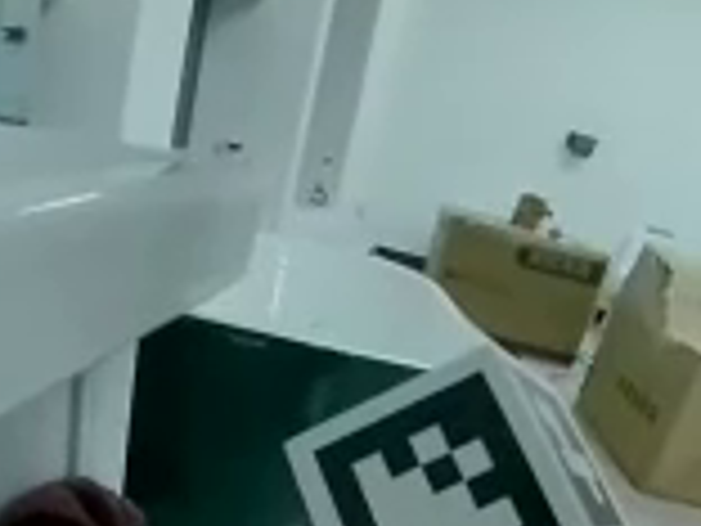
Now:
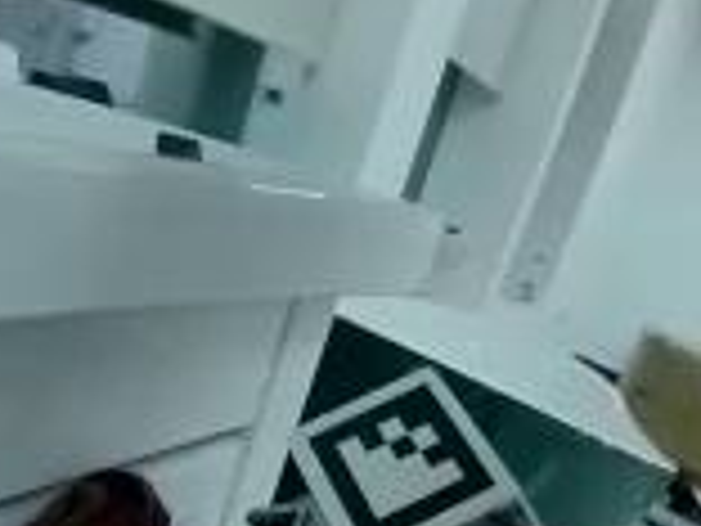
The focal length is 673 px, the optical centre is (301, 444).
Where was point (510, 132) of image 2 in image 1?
[275, 32]
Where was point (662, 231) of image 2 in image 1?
[441, 109]
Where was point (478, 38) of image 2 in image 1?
out of view
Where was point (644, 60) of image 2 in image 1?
out of view
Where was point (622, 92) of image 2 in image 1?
out of view
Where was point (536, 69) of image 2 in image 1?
out of view
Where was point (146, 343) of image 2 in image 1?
out of view
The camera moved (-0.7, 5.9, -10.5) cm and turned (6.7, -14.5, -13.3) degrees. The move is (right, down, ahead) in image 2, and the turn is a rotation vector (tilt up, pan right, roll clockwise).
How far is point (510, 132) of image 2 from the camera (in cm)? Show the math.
Match in image 1: (275, 32)
Lens distortion: too large to triangulate
Estimated depth ≈ 204.1 cm
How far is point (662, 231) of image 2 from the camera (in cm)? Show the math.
Match in image 1: (441, 109)
Lens distortion: too large to triangulate
Estimated depth ≈ 369.9 cm
